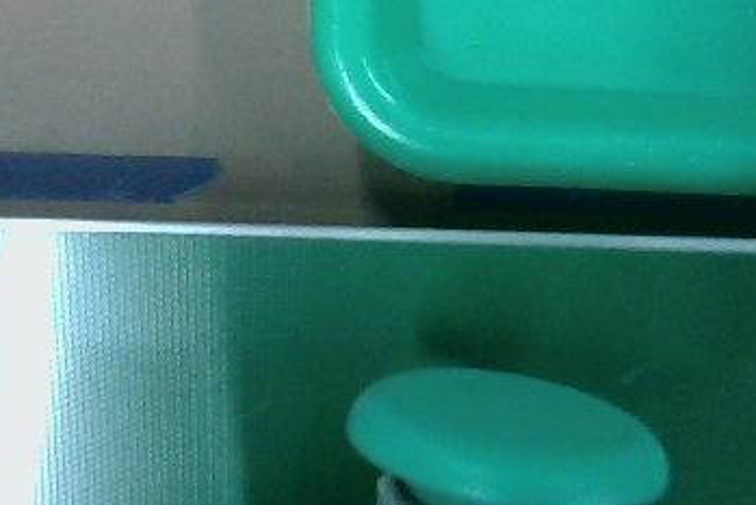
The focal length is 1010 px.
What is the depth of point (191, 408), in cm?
15.1
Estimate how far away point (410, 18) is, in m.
0.204
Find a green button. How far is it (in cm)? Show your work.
Pixel: (503, 451)
Edges: (348, 430), (666, 476)
Apparent span = √((666 - 348)² + (476 - 430)²) = 321 px
True span ≈ 4.2 cm
Depth = focal length × true span / apparent span = 1010 × 4.2 / 321 = 13.2 cm
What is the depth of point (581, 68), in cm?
21.0
